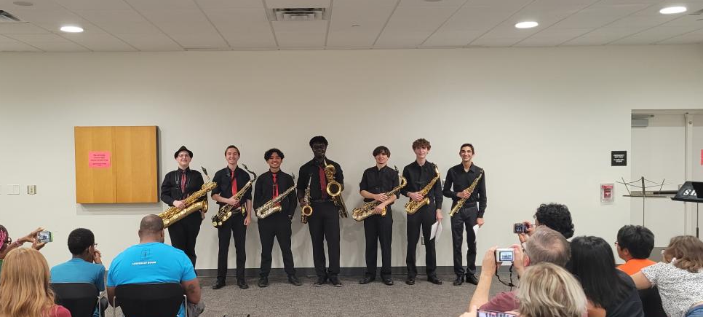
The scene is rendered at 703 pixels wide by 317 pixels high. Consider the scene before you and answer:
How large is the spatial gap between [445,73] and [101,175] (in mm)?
4775

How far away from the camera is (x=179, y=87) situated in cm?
722

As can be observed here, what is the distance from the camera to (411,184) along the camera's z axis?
6.92 m

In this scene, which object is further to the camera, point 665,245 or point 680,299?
point 665,245

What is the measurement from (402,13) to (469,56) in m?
2.23

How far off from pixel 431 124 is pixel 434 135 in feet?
0.46

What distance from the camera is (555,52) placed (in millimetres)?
7532

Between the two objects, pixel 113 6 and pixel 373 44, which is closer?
pixel 113 6

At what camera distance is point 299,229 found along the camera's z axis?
7315mm

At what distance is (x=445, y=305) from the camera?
5768 mm

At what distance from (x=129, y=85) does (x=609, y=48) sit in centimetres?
645

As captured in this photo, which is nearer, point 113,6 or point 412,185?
point 113,6

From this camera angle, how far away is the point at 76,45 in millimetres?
6725

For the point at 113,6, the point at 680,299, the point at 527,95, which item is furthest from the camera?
the point at 527,95

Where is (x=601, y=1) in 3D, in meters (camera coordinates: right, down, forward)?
(2.33, -1.46, 5.25)

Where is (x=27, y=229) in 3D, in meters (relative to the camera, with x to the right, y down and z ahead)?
(-4.35, 0.95, 7.13)

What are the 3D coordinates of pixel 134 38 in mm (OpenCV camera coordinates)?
(-2560, -1410, 6385)

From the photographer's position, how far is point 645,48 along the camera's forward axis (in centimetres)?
755

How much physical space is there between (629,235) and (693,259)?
0.33 m

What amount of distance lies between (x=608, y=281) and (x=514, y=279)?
16.7ft

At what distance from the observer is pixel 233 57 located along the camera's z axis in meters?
7.28

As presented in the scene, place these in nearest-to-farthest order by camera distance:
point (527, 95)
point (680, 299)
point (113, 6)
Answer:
point (680, 299) < point (113, 6) < point (527, 95)

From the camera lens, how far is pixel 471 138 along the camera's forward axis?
294 inches
